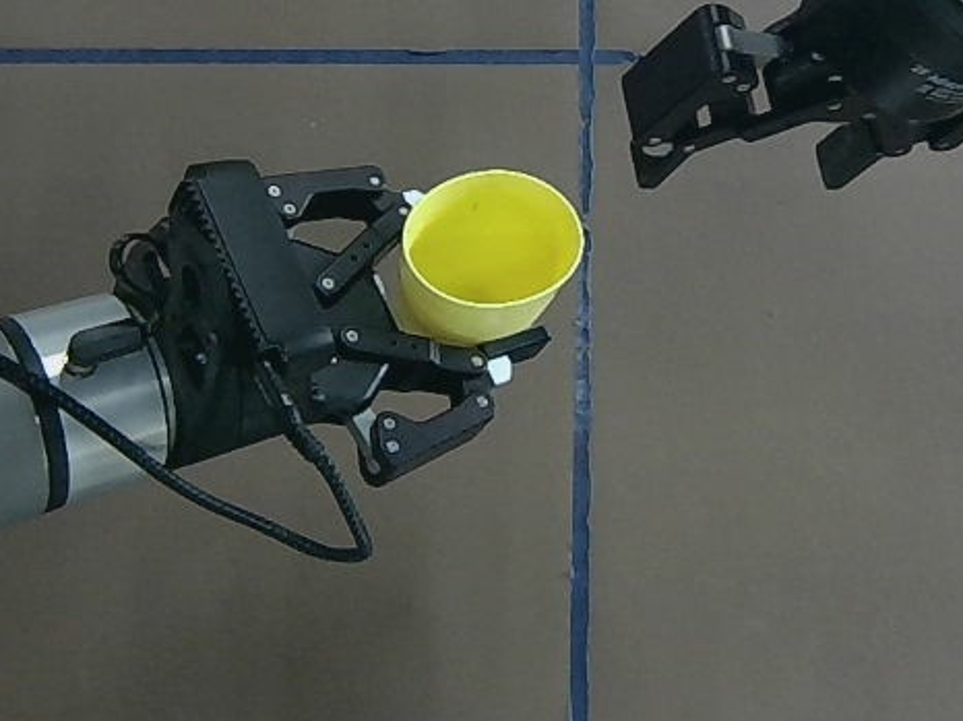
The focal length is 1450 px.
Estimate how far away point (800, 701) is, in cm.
76.2
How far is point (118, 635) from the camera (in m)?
0.771
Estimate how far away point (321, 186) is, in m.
0.638
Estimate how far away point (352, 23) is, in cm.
90.1
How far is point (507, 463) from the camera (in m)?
0.806
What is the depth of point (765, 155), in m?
0.877
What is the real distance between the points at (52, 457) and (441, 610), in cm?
31.0
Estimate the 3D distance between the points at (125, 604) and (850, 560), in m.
0.394
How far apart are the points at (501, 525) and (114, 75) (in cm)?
36.9
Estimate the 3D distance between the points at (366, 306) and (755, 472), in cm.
28.0
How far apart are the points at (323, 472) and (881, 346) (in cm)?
32.5
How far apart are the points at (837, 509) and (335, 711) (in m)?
0.290
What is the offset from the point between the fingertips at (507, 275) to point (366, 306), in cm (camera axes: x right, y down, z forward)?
-5.6, 1.2, -5.6
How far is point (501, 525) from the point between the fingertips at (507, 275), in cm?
18.4
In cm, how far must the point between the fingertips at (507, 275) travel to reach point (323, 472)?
20.9
